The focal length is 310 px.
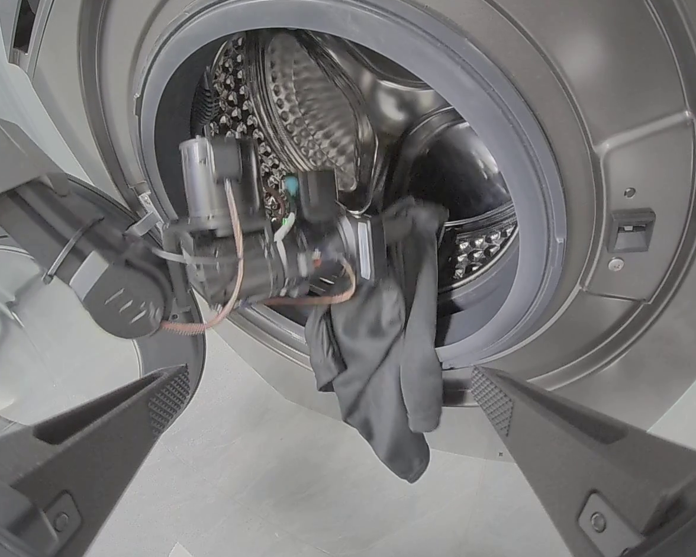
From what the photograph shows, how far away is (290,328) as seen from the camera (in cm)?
35.0

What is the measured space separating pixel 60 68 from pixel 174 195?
168 mm

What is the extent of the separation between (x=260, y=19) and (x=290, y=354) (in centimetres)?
37.2

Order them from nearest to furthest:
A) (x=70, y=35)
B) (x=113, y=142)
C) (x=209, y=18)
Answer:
(x=209, y=18) → (x=70, y=35) → (x=113, y=142)

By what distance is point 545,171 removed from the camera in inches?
4.38

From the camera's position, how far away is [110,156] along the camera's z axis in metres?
0.241

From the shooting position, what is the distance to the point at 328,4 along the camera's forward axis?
0.292 feet

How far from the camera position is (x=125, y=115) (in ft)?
0.627

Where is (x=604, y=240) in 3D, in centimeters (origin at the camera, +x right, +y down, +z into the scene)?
(12.5, -1.3, 12.5)

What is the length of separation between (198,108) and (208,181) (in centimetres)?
11.3

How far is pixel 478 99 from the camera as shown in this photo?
10.0cm

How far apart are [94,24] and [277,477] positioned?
0.710 metres

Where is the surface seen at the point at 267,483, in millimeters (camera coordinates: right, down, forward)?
(-147, 408, 551)

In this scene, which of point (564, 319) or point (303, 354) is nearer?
point (564, 319)

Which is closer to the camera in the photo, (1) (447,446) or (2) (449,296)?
(2) (449,296)

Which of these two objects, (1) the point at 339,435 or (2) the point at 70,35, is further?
(1) the point at 339,435

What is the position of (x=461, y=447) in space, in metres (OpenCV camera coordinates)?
(0.172, 0.262, 0.443)

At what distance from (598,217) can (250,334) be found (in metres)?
0.389

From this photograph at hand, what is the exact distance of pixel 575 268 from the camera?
14.3 centimetres

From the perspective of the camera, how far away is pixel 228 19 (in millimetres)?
103

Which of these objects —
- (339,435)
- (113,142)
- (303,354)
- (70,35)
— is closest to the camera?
(70,35)

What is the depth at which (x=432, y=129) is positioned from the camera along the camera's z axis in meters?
0.394
